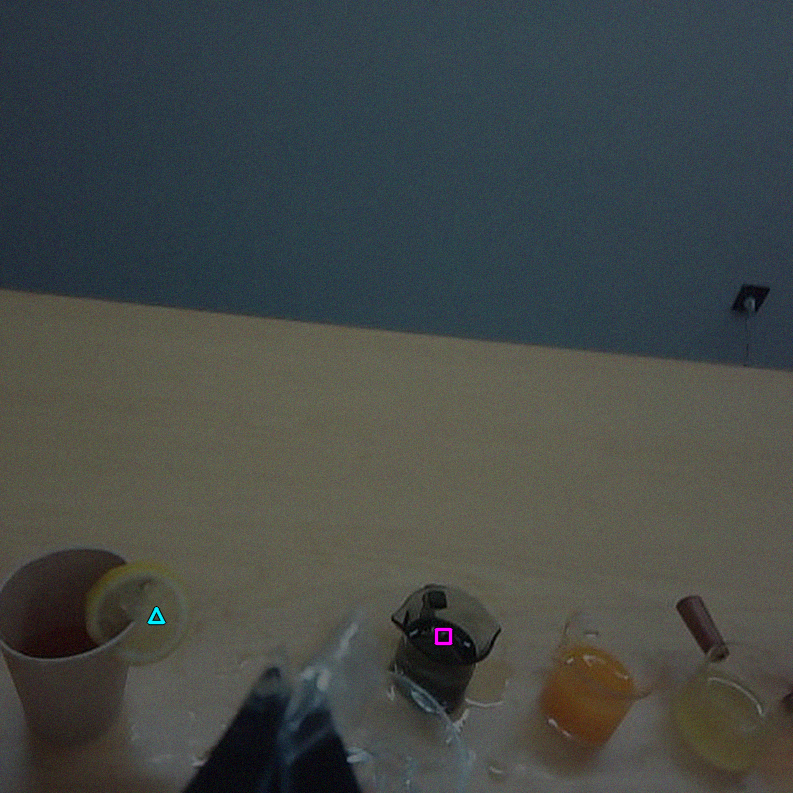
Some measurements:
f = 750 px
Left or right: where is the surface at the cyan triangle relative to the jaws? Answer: left
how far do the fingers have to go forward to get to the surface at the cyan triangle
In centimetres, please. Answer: 22.0 centimeters
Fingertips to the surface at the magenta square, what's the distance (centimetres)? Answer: 38.8 centimeters
